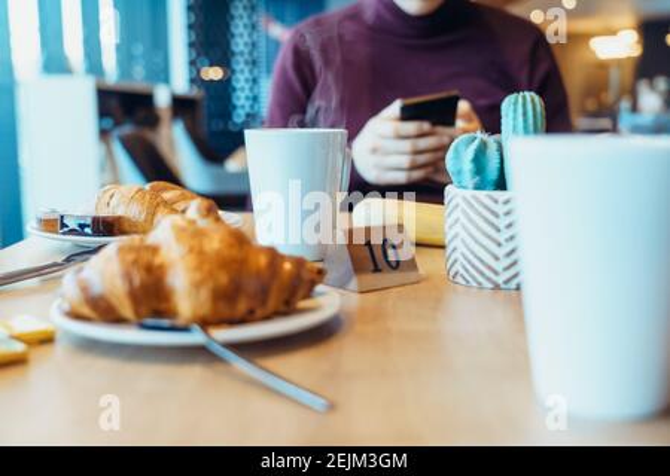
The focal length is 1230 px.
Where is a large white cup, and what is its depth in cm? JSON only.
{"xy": [297, 186], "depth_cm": 104.9}
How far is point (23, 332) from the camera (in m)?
0.826
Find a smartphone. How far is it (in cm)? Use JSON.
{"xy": [432, 107], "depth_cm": 140.4}
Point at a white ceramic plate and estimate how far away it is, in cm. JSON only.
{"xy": [230, 333], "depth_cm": 78.1}
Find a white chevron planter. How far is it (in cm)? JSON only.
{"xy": [481, 238], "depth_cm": 96.6}
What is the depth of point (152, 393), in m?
0.742
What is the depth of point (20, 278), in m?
0.982
